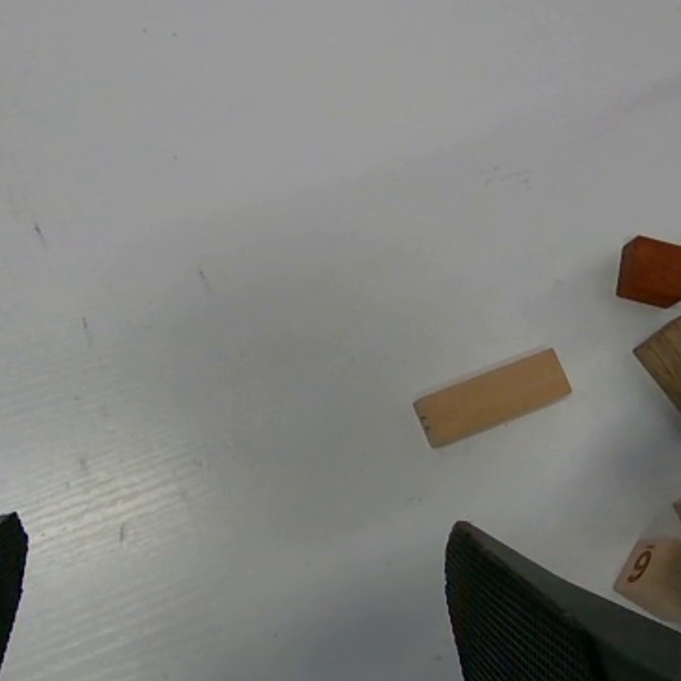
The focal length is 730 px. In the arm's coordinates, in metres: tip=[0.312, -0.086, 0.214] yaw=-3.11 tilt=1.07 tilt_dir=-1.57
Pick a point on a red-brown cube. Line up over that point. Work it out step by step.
Red-brown cube: pixel (652, 270)
Where the gripper would land: (227, 559)
Error right in the image ~ 0.217 m
Error up in the image ~ 0.149 m
Image right, in the arm's axes = (cos(yaw), sin(yaw)) = (cos(-3.11), sin(-3.11)) = (-1.000, -0.032)
Image up, in the arm's axes = (-sin(yaw), cos(yaw)) = (0.032, -1.000)
Move = error right * image right + error up * image up = 0.217 * (-1.000, -0.032) + 0.149 * (0.032, -1.000) = (-0.212, -0.156) m
Goal = tip + move = (0.312, -0.086) + (-0.212, -0.156) = (0.100, -0.242) m
Distance to move = sqrt((-0.212)**2 + (-0.156)**2) = 0.263 m
Already lined up (within 0.02 m)? 0.263 >= 0.02, so no
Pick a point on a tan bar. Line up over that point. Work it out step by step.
Tan bar: pixel (490, 399)
Where the gripper would land: (227, 559)
Error right in the image ~ 0.129 m
Error up in the image ~ 0.079 m
Image right, in the arm's axes = (cos(yaw), sin(yaw)) = (cos(-3.11), sin(-3.11)) = (-1.000, -0.032)
Image up, in the arm's axes = (-sin(yaw), cos(yaw)) = (0.032, -1.000)
Move = error right * image right + error up * image up = 0.129 * (-1.000, -0.032) + 0.079 * (0.032, -1.000) = (-0.126, -0.083) m
Goal = tip + move = (0.312, -0.086) + (-0.126, -0.083) = (0.186, -0.169) m
Distance to move = sqrt((-0.126)**2 + (-0.083)**2) = 0.151 m
Already lined up (within 0.02 m)? 0.151 >= 0.02, so no
